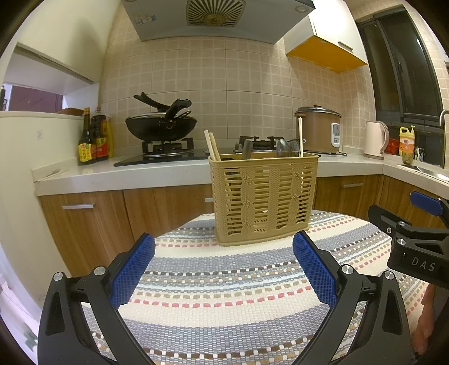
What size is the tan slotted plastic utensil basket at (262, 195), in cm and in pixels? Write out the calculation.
Real span ≈ 16.6 cm
Opposite edges: (262, 152), (270, 239)
Span in the image = √((270 - 262)² + (239 - 152)²) = 87 px
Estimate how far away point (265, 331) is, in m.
0.131
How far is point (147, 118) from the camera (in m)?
0.537
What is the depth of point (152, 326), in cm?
13.4
